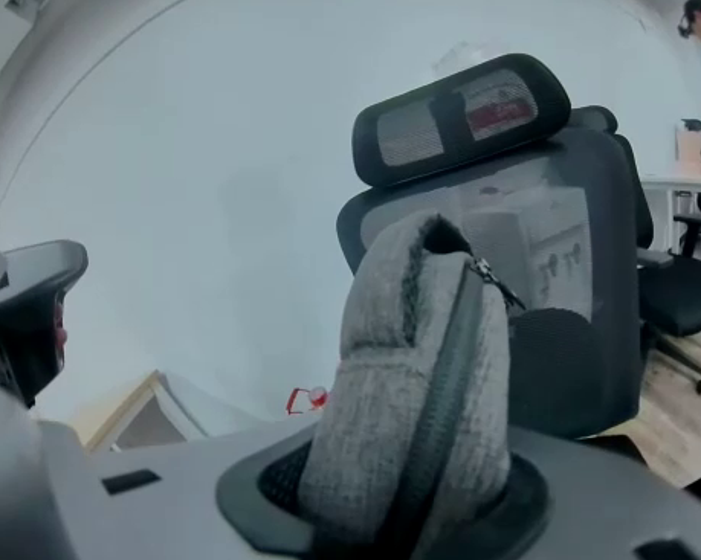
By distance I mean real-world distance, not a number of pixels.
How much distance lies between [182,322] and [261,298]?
33.1 centimetres

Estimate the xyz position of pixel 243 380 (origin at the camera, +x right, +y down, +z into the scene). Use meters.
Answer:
(-0.408, 0.367, 0.795)

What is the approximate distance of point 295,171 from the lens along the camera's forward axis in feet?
2.157

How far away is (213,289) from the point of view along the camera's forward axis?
72.4 centimetres

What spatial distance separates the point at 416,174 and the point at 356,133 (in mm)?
117

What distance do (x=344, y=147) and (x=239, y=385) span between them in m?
0.896

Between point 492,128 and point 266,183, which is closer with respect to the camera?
point 492,128

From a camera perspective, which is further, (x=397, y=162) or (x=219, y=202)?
(x=219, y=202)

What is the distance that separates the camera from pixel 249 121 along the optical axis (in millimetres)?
618

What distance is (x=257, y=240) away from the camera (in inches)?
27.42

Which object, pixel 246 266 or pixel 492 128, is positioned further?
pixel 246 266

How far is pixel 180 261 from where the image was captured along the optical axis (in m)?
0.701

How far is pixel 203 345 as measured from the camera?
766 mm

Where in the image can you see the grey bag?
(416, 365)

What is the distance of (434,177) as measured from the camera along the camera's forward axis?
1.105 feet

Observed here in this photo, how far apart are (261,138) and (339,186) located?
282 mm

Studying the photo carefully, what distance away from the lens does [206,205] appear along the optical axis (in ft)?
2.192

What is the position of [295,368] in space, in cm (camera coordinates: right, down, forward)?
(-20.1, 31.1, 78.7)
